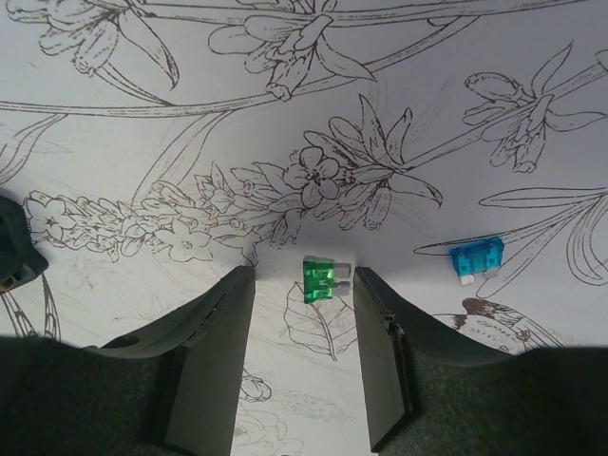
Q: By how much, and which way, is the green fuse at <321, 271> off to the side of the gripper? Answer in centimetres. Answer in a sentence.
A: The left-right offset of the green fuse at <321, 271> with respect to the end effector is 1.1 centimetres right.
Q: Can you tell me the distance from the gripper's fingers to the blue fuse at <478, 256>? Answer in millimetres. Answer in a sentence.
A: The blue fuse at <478, 256> sits 72 millimetres from the gripper's fingertips.
